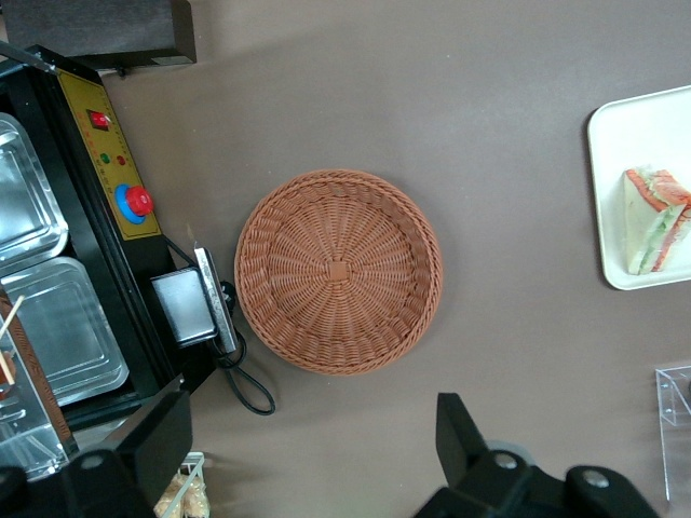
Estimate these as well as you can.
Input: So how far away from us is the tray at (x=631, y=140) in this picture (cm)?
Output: 57.4
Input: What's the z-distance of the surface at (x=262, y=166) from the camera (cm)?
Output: 62.3
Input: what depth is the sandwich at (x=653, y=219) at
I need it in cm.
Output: 50.8
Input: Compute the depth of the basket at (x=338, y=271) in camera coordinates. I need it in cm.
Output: 62.2
